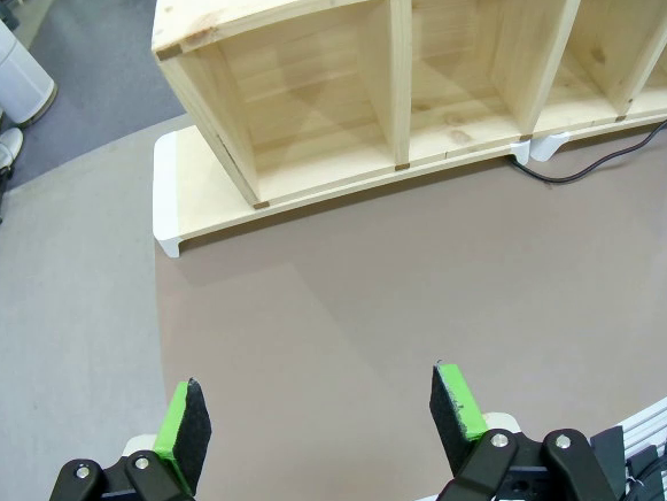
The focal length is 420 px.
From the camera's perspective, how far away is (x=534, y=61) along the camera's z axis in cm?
42.4

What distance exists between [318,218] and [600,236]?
1.364ft

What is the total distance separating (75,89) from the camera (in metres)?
1.358

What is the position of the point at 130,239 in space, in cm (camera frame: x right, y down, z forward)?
(-39.4, -2.3, 74.4)

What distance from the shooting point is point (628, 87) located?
468 mm

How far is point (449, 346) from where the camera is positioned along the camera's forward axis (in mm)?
497

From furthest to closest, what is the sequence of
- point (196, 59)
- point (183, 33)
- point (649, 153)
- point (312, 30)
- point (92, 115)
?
point (92, 115) > point (649, 153) > point (312, 30) > point (196, 59) > point (183, 33)

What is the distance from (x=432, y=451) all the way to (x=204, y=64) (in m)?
0.498

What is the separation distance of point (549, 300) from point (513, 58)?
0.323 m

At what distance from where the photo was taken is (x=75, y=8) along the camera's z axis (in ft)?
5.664

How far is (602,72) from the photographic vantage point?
51.7 centimetres

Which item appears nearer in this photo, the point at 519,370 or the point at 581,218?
the point at 519,370

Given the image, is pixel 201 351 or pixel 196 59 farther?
pixel 201 351

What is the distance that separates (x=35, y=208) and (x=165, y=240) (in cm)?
63.1

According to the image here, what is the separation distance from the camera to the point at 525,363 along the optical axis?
1.556 feet

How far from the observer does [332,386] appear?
0.499 m

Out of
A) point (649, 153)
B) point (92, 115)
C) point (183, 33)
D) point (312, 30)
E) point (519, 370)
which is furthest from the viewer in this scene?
point (92, 115)

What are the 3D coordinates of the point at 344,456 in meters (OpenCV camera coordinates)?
(0.013, 0.250, 0.464)

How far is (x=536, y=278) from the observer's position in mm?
512

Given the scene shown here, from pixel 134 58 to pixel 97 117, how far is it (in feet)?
0.983

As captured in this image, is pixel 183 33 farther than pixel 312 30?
No

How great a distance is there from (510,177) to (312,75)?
327mm

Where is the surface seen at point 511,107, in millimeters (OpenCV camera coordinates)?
(251, -204, 531)
